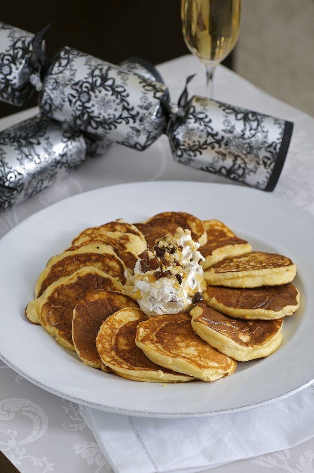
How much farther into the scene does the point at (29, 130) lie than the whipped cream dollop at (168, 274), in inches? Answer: about 6.1 inches
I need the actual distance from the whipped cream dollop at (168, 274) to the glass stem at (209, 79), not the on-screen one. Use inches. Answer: about 11.0 inches
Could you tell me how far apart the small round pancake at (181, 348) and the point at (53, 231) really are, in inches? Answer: about 7.7 inches
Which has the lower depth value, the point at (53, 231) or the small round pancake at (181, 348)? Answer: the small round pancake at (181, 348)
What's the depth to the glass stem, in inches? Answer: about 32.4 inches
